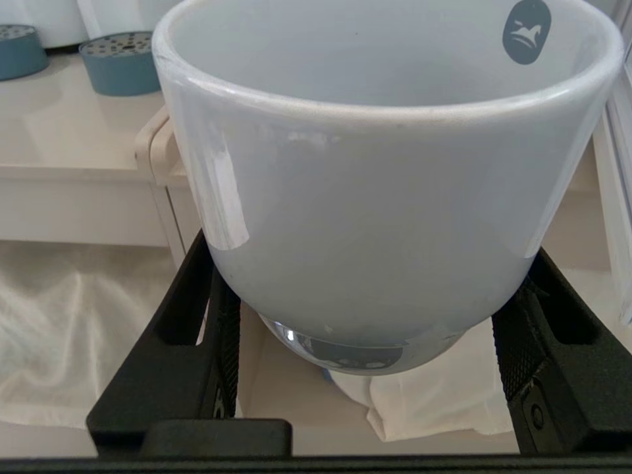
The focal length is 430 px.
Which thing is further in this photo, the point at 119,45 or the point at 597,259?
the point at 119,45

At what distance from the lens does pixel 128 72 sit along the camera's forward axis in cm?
52.9

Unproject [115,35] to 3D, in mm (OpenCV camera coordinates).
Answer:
(-275, -277, 591)

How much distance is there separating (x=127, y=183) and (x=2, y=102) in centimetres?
27.0

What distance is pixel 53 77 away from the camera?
1.991 ft

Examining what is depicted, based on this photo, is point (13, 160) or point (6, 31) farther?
point (6, 31)

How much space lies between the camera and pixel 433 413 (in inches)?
26.57

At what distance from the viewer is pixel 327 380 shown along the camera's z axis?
76.1cm

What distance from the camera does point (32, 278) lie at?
708mm

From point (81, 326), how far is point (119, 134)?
389mm

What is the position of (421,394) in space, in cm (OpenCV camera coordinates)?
(16.8, 25.1, 67.7)

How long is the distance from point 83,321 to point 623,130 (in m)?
0.75

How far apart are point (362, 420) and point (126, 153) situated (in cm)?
54.9

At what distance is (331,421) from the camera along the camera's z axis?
27.96 inches

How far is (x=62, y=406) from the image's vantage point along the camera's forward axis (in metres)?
0.74

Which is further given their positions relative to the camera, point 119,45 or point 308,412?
point 308,412

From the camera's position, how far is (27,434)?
817mm
